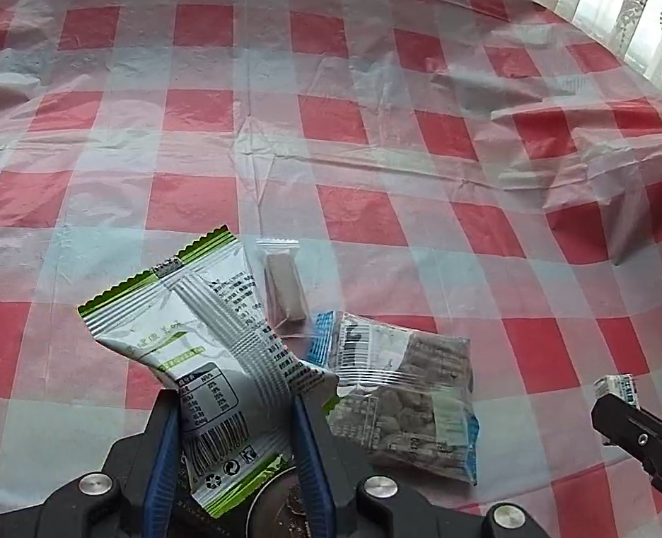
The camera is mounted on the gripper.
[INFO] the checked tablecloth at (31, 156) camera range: 253 mm.
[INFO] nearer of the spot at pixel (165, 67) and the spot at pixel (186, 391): The spot at pixel (186, 391).
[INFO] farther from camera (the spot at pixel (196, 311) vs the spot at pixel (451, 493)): The spot at pixel (451, 493).
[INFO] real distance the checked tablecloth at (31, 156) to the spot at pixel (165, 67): 150 mm.
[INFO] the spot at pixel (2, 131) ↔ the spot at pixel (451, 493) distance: 395 mm.
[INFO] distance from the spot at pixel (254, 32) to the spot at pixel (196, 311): 351 mm.
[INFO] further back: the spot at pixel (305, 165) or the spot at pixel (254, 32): The spot at pixel (254, 32).
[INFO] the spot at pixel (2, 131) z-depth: 262 mm.
